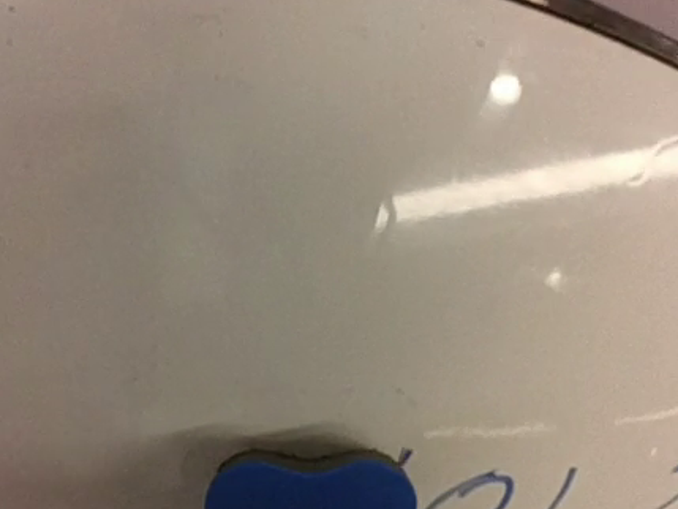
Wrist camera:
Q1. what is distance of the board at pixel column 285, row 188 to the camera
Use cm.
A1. 8.6cm

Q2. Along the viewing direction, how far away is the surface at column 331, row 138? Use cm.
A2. 8.6cm

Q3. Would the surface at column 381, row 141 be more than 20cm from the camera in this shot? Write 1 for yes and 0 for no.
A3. 0

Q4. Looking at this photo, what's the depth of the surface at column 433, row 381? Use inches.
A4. 3.7in

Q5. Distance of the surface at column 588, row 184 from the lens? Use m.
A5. 0.091m

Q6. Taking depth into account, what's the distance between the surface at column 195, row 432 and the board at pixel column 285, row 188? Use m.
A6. 0.047m

